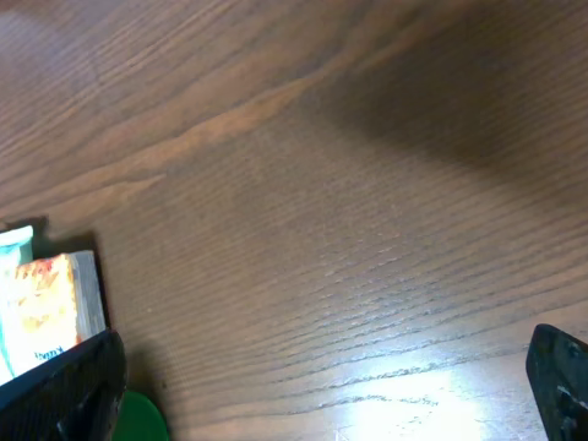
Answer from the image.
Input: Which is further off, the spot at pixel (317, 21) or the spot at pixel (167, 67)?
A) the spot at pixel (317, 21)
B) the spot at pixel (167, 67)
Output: B
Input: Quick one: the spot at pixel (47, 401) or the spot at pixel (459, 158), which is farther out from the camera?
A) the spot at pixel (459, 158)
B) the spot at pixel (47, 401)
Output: A
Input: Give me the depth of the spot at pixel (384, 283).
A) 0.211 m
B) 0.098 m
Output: A
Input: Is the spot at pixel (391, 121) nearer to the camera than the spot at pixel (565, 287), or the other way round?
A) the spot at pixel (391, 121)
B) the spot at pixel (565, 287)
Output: B
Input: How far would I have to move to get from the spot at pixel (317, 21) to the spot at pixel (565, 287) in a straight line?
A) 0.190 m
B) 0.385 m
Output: A
